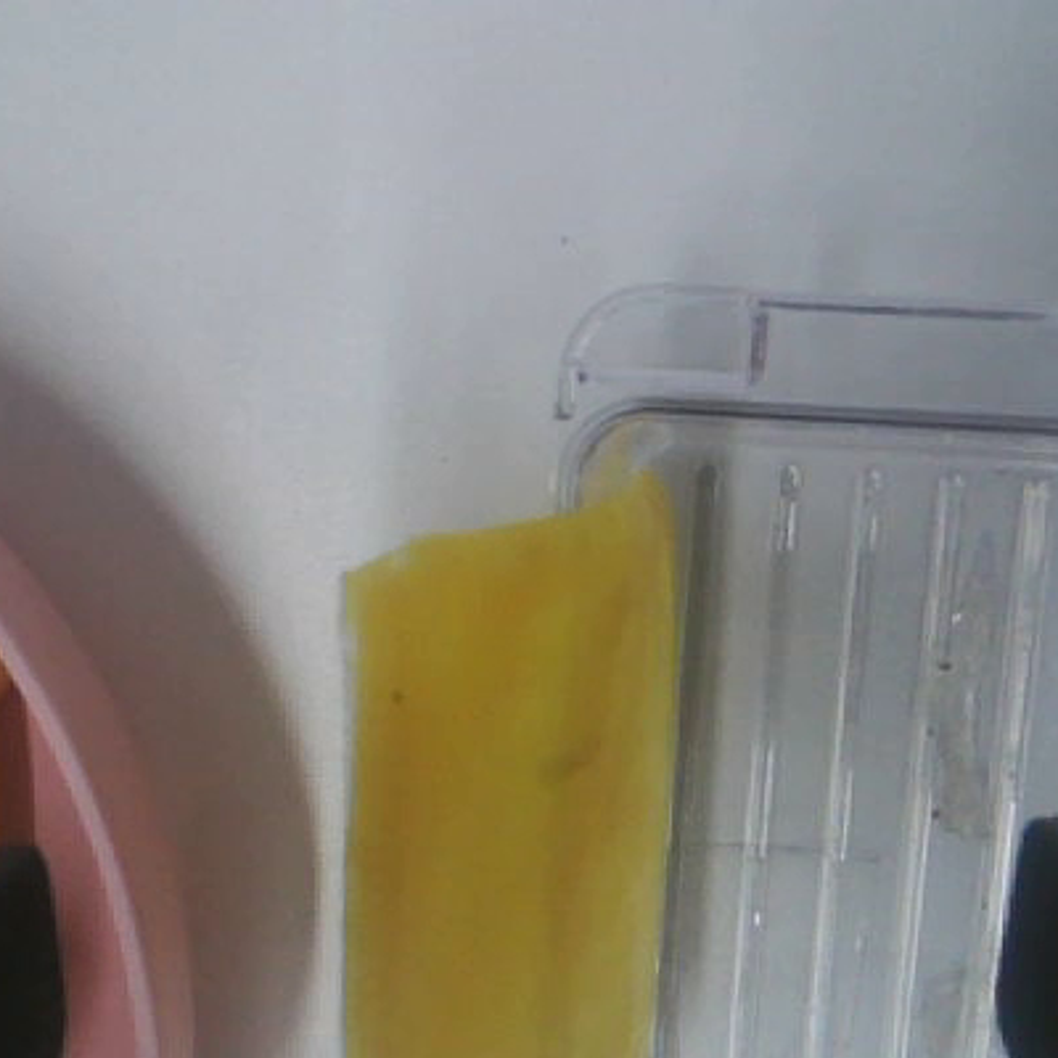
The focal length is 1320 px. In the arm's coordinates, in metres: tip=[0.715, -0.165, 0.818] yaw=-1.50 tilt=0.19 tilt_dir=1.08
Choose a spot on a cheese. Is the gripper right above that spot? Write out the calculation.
Cheese: pixel (506, 876)
Going straight down, the gripper lands at: (534, 869)
Offset right in the image ~ -0.003 m
Offset up in the image ~ -0.001 m
Image right, in the arm's axes = (cos(yaw), sin(yaw)) = (cos(-1.50), sin(-1.50)) = (0.071, -0.997)
Image up, in the arm's axes = (-sin(yaw), cos(yaw)) = (0.997, 0.071)
Move = offset right * image right + offset up * image up = -0.003 * (0.071, -0.997) + (-0.001) * (0.997, 0.071) = (-0.001, 0.003) m
Target = tip + move = (0.715, -0.165) + (-0.001, 0.003) = (0.714, -0.162) m
Length of the move = sqrt((-0.001)**2 + 0.003**2) = 0.003 m
Lined up (within 0.02 m)? 0.003 < 0.02, so yes
